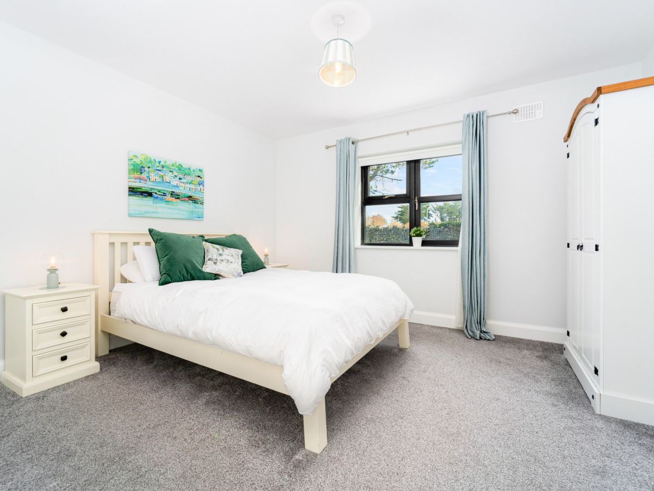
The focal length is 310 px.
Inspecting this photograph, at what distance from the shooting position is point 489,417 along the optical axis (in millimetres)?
1733

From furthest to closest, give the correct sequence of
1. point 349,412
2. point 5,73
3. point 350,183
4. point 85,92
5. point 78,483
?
point 350,183 → point 85,92 → point 5,73 → point 349,412 → point 78,483

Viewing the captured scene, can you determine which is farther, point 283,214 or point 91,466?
point 283,214

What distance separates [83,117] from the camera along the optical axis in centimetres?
250

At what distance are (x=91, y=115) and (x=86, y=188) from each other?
0.63 m

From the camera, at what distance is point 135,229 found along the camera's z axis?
2.90m

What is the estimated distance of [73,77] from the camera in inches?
95.7

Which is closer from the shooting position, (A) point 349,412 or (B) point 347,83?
(A) point 349,412

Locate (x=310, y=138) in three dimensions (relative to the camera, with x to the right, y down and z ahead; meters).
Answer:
(-0.24, -1.55, 4.42)

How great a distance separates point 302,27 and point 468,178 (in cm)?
216

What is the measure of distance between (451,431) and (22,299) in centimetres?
267

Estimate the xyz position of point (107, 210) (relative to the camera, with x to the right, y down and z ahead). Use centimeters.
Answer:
(-196, -31, 267)

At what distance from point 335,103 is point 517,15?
5.91ft

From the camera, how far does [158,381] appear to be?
2.11 meters

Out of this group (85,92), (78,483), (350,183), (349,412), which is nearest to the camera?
(78,483)

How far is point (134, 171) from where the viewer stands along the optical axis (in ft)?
9.34

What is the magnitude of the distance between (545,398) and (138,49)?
3.85 meters

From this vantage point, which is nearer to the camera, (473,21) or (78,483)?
(78,483)

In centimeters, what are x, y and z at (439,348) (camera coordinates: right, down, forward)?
(102, 93, 281)

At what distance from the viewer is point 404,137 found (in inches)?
147

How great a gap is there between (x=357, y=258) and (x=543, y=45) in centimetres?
270

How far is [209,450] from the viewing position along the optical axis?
4.63ft

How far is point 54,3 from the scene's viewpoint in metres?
1.93
